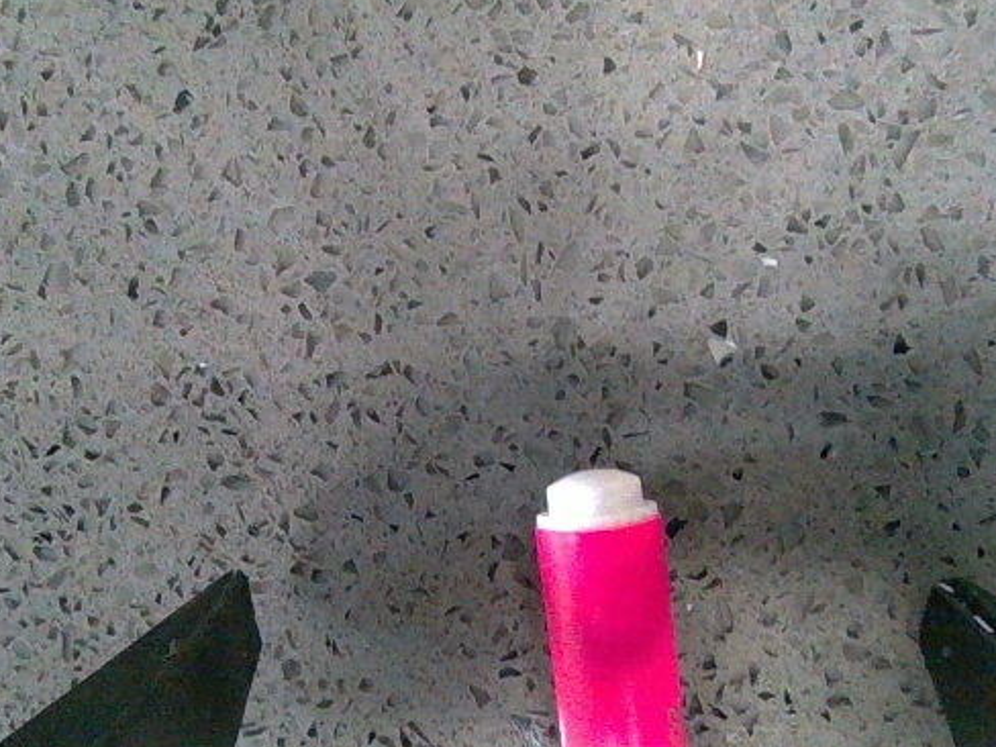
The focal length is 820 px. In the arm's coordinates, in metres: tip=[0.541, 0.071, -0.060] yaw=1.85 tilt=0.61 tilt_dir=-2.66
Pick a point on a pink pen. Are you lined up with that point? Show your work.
Pink pen: pixel (619, 715)
Going straight down, the gripper lands at: (570, 600)
Error right in the picture ≈ 0.007 m
Error up in the picture ≈ -0.012 m
Picture right, in the arm's axes = (cos(yaw), sin(yaw)) = (cos(1.85), sin(1.85)) = (-0.276, 0.961)
Picture up, in the arm's axes = (-sin(yaw), cos(yaw)) = (-0.961, -0.276)
Move = error right × picture right + error up × picture up = 0.007 × (-0.276, 0.961) + (-0.012) × (-0.961, -0.276) = (0.010, 0.010) m
Goal = tip + move = (0.541, 0.071) + (0.010, 0.010) = (0.551, 0.081) m
Length of the move = √(0.010² + 0.010²) = 0.014 m
Lined up (within 0.02 m)? 0.014 < 0.02, so yes
